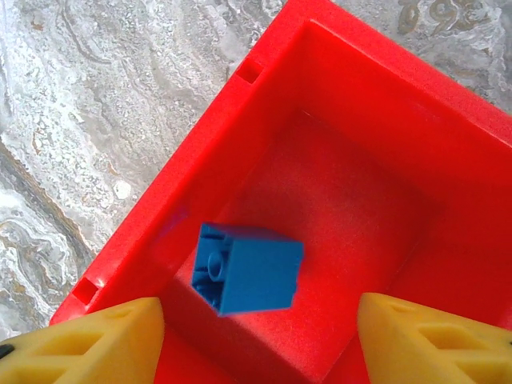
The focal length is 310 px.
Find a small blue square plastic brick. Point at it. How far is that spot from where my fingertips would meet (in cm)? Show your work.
Where the fingertips would meet: pixel (260, 310), depth ~ 9.3 cm
Small blue square plastic brick: pixel (246, 268), depth ~ 12.7 cm
Forward = object depth - fingertip depth = 12.7 - 9.3 = 3.4 cm
Right of the fingertips ~ -0.5 cm
Down from the fingertips ~ -0.4 cm
Straight-line distance = sqrt(forward**2 + right**2 + down**2) = sqrt(3.4**2 + (-0.5)**2 + (-0.4)**2) = 3.5 cm
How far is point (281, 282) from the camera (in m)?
0.139
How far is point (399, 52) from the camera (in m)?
0.100
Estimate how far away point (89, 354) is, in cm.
6.0
